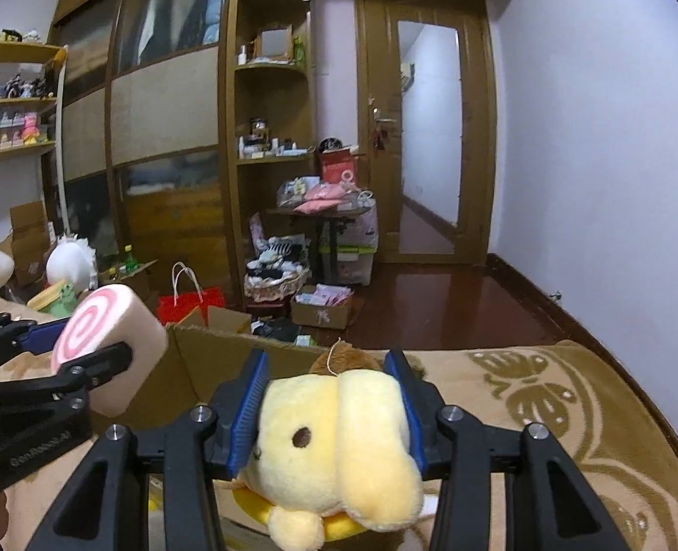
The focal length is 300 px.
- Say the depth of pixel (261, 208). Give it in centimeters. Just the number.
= 143.7
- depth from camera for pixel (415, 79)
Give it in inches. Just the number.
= 60.9
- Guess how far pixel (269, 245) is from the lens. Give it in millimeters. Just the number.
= 1377
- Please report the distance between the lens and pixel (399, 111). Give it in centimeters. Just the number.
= 160.1
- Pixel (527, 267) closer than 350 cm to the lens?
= yes
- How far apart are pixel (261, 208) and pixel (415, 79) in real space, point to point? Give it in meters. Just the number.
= 1.247
